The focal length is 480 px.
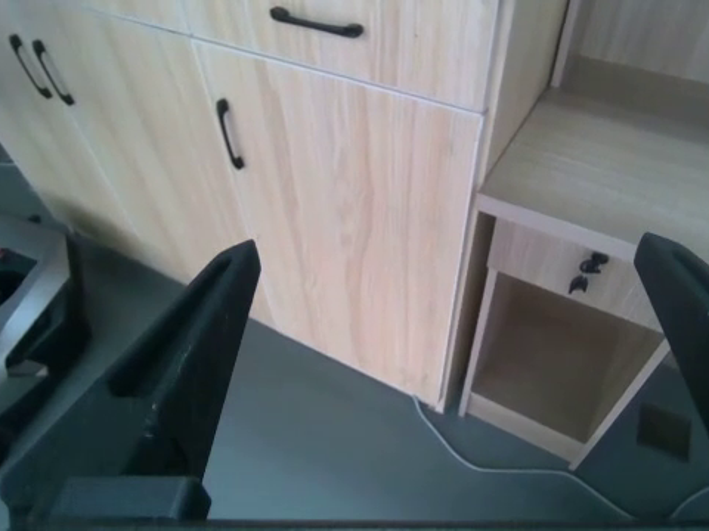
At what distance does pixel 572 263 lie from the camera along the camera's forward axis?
1.845 feet

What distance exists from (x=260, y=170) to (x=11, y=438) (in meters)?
0.814

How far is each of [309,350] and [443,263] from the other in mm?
547

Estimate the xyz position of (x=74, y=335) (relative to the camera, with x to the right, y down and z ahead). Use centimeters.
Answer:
(-60.3, 15.3, 110.9)

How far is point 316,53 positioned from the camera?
54.7 cm

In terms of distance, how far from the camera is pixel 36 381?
3.366 ft

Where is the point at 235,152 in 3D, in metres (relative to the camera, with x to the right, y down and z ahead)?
(-0.171, -0.164, 0.731)

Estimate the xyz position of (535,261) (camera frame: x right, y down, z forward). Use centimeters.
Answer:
(22.8, -0.4, 59.2)

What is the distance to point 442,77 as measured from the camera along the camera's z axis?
489 millimetres

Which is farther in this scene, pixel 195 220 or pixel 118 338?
pixel 118 338

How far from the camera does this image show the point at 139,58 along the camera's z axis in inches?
27.93

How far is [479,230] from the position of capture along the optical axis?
2.031 ft

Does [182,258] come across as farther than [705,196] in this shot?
Yes

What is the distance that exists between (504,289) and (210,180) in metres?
0.509

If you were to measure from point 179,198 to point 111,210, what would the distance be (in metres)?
0.275

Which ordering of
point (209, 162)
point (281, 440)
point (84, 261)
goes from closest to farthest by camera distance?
point (209, 162)
point (281, 440)
point (84, 261)

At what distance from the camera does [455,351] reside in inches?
32.12

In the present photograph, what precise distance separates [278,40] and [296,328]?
0.583 m

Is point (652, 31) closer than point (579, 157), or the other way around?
point (579, 157)

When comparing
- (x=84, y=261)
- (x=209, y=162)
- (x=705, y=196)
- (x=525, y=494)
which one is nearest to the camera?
(x=705, y=196)

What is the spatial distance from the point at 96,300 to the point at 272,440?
0.587m

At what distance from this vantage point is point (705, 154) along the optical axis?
59.3 centimetres

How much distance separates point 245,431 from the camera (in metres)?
1.014
